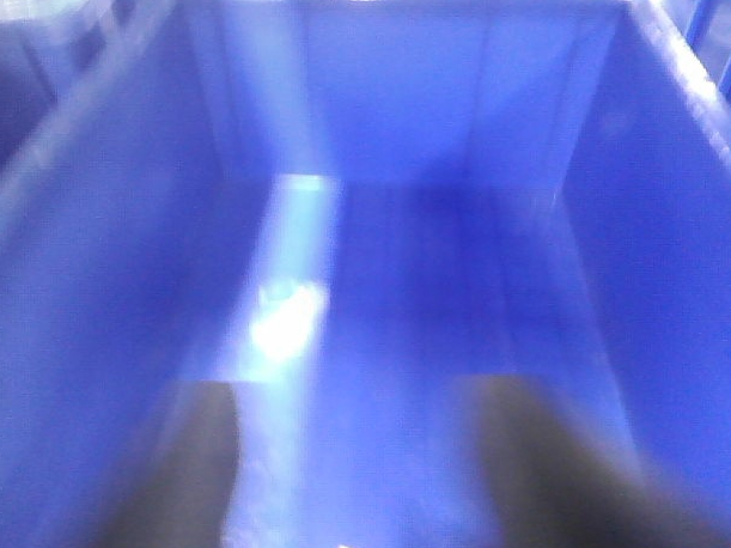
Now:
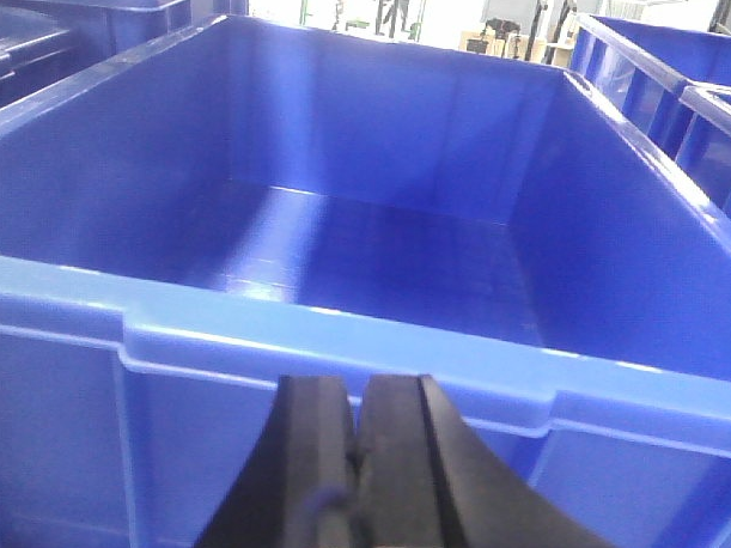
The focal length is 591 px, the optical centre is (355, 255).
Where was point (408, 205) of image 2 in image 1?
[438, 180]
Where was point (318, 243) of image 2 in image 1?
[336, 262]
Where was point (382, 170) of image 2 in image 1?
[402, 146]
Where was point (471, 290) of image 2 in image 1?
[524, 309]
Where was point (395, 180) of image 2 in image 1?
[419, 154]
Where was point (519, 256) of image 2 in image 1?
[578, 244]
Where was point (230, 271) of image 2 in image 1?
[237, 329]
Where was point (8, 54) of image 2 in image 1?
out of view
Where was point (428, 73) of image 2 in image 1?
[447, 24]
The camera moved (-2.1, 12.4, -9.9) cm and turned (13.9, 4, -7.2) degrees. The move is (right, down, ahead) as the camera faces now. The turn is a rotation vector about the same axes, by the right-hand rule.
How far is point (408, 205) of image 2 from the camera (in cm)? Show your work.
Same point in image 1: (438, 180)
Lens distortion: small
With the camera's turn undone = (438, 180) rotated by (-13.9, -4, 7.2) degrees = (396, 332)
Parallax in y = 332 − 205 = 127 px
Pixels from centre = 332 − 255 = 77 px
Depth = (focal length × move down − pixels from centre × move ahead) / parallax = (591 × 12.4 − 77 × (-9.9)) / 127 = (7328.4 − (-762.3)) / 127 = 8090.7 / 127 = 63.7 cm
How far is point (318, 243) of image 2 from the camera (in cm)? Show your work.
Same point in image 1: (336, 262)
Lens distortion: small
With the camera's turn undone = (336, 262) rotated by (-13.9, -4, 7.2) degrees = (283, 404)
Parallax in y = 404 − 243 = 161 px
Pixels from centre = 404 − 255 = 149 px
Depth = (focal length × move down − pixels from centre × move ahead) / parallax = (591 × 12.4 − 149 × (-9.9)) / 161 = (7328.4 − (-1475.1)) / 161 = 8803.5 / 161 = 54.7 cm
